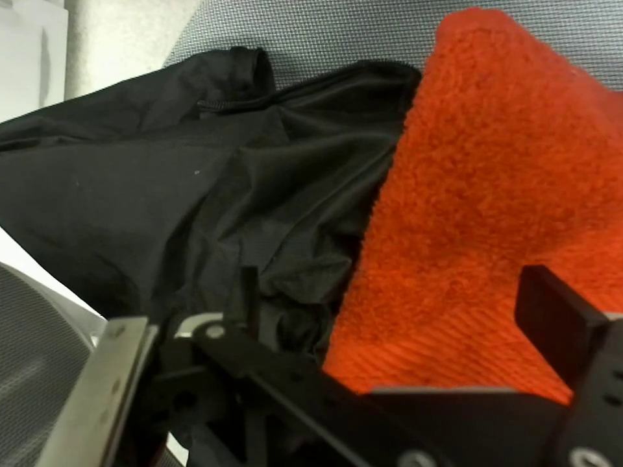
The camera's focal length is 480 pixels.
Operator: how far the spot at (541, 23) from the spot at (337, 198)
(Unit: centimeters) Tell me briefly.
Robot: The real-world distance between the spot at (541, 23) and the spot at (337, 198) is approximately 19.4 centimetres.
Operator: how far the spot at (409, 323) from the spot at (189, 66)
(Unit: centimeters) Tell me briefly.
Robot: The real-world distance between the spot at (409, 323) and the spot at (189, 66) is approximately 22.7 centimetres.
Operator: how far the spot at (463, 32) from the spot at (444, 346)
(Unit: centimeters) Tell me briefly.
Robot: The real-world distance between the spot at (463, 32) and the spot at (444, 346) is approximately 12.0 centimetres.
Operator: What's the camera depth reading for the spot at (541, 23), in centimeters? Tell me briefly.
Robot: The distance from the camera to the spot at (541, 23) is 28.3 centimetres.
